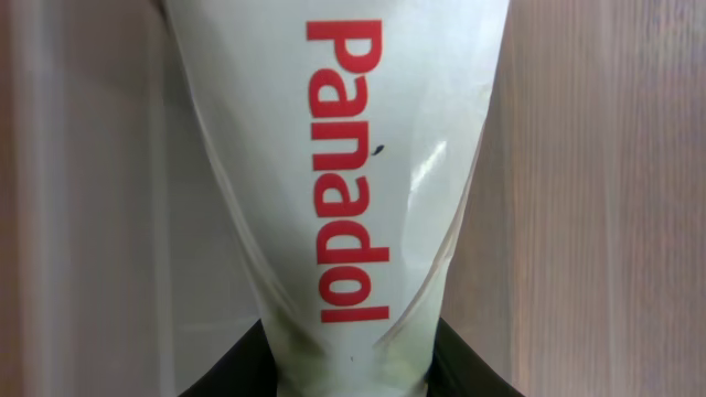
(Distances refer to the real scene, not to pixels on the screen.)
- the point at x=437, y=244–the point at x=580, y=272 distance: 4.8 in
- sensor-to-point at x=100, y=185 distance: 7.5 in
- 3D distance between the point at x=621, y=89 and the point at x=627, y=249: 2.6 in
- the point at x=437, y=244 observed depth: 2.4 in
